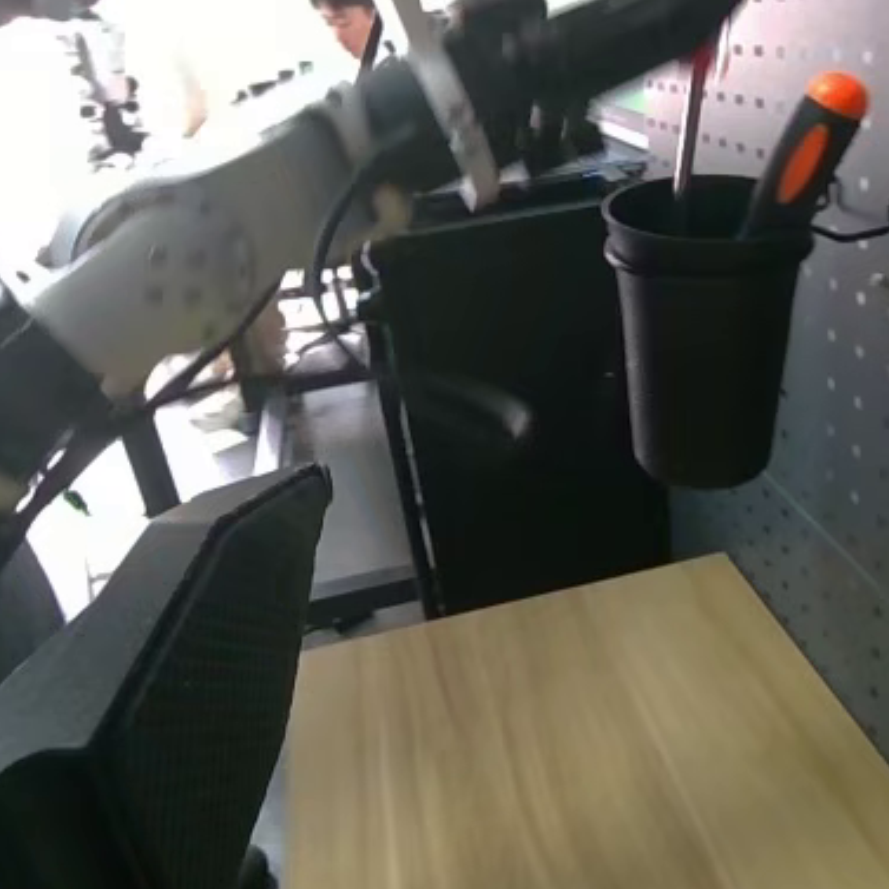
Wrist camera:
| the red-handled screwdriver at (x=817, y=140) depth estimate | 12.7 inches |
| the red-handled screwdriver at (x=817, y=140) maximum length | 2.3 inches |
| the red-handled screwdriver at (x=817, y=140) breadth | 0.9 inches |
